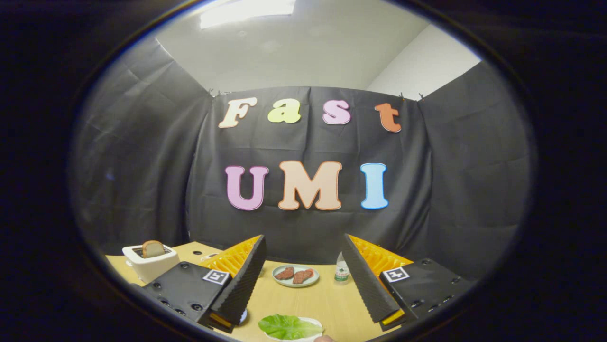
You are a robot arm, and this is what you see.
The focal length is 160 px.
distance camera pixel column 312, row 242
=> Approximately 810 mm.
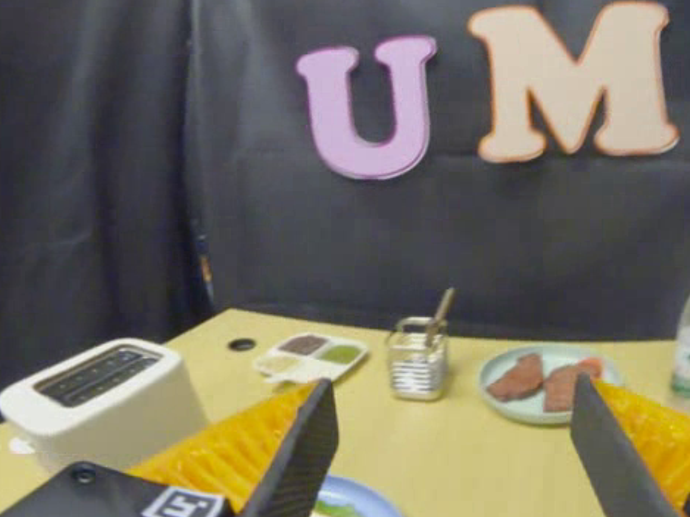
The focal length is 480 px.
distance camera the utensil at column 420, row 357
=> Approximately 633 mm.
